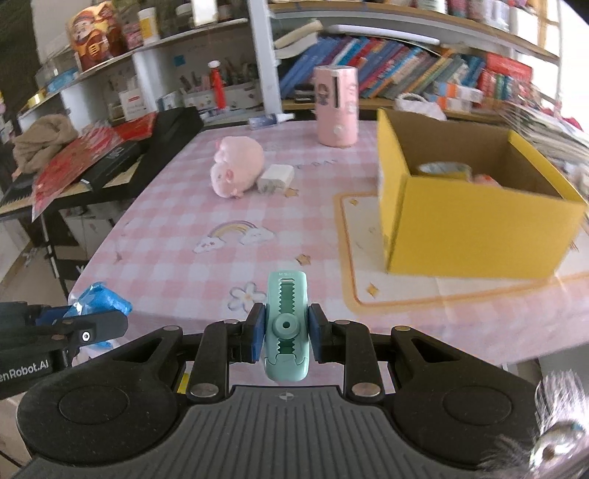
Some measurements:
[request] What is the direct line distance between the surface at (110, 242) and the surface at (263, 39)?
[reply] About 57.0 cm.
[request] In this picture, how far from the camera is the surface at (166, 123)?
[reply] 64.7 cm or so.
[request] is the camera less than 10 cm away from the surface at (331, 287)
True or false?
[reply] false
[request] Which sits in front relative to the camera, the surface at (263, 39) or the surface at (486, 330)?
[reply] That's the surface at (486, 330).
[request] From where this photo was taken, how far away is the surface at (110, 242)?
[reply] Depth: 37.9 cm.
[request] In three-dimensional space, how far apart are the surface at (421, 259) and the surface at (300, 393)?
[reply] I get 24.3 cm.
